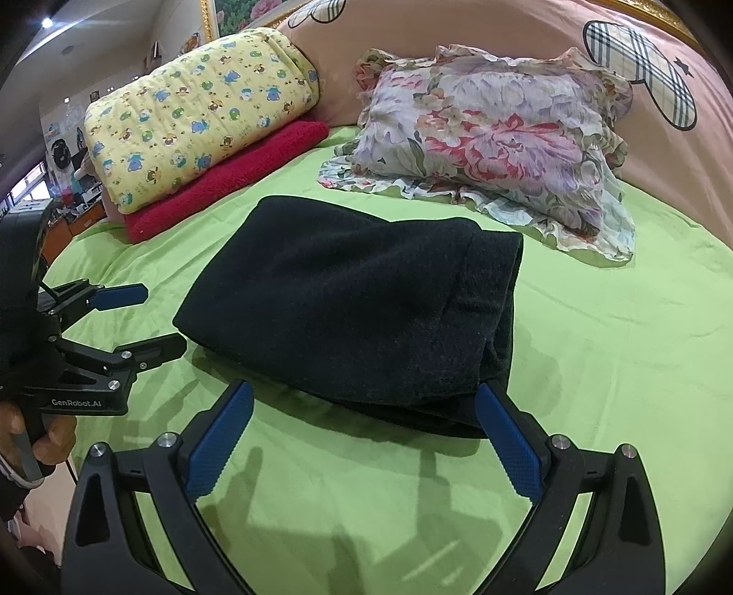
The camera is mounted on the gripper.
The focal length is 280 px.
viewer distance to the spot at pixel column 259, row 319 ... 18 centimeters
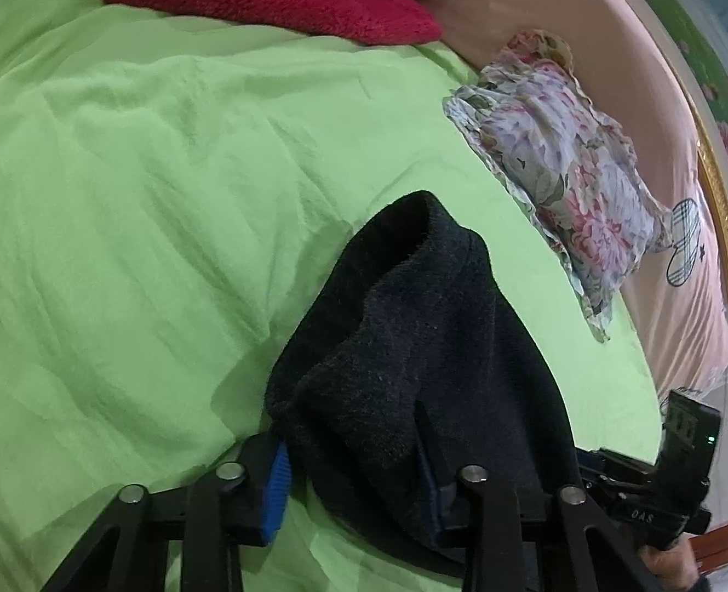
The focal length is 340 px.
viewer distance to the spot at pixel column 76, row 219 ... 8 centimeters
